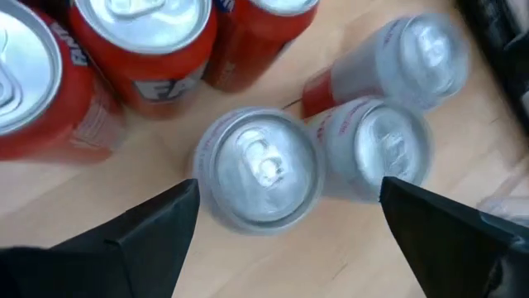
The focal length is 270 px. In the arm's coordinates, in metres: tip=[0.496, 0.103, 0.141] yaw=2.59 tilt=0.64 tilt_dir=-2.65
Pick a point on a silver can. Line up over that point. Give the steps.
Silver can: pixel (407, 66)
Going straight down, the gripper lands at: (274, 195)
Error right in the image: about 0.080 m
Error up in the image: about 0.075 m
Image right, in the arm's axes = (cos(yaw), sin(yaw)) = (cos(2.59), sin(2.59)) = (-0.852, 0.524)
Image up, in the arm's axes = (-sin(yaw), cos(yaw)) = (-0.524, -0.852)
Move = error right * image right + error up * image up = 0.080 * (-0.852, 0.524) + 0.075 * (-0.524, -0.852) = (-0.107, -0.022) m
Target = tip + move = (0.496, 0.103) + (-0.107, -0.022) = (0.389, 0.081) m
Distance to move = sqrt((-0.107)^2 + (-0.022)^2) = 0.109 m
Lined up before moving (within 0.02 m)? 0.109 >= 0.02, so no
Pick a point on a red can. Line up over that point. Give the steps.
Red can: pixel (261, 24)
Going straight down, the gripper lands at: (274, 195)
Error right in the image: about -0.008 m
Error up in the image: about 0.083 m
Image right, in the arm's axes = (cos(yaw), sin(yaw)) = (cos(2.59), sin(2.59)) = (-0.852, 0.524)
Image up, in the arm's axes = (-sin(yaw), cos(yaw)) = (-0.524, -0.852)
Move = error right * image right + error up * image up = -0.008 * (-0.852, 0.524) + 0.083 * (-0.524, -0.852) = (-0.037, -0.075) m
Target = tip + move = (0.496, 0.103) + (-0.037, -0.075) = (0.459, 0.028) m
Distance to move = sqrt((-0.037)^2 + (-0.075)^2) = 0.084 m
Lined up before moving (within 0.02 m)? 0.084 >= 0.02, so no
